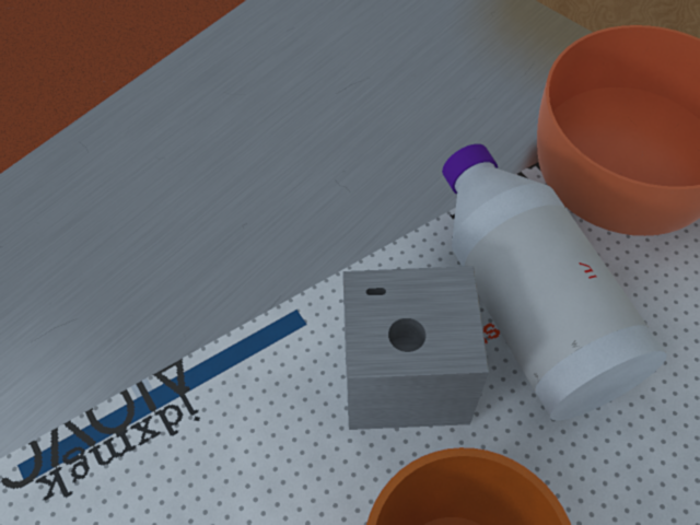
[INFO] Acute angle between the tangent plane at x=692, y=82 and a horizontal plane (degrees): 84
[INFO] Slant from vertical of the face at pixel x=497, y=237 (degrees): 52
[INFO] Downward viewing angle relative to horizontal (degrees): 59
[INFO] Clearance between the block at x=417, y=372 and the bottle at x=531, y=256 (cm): 1
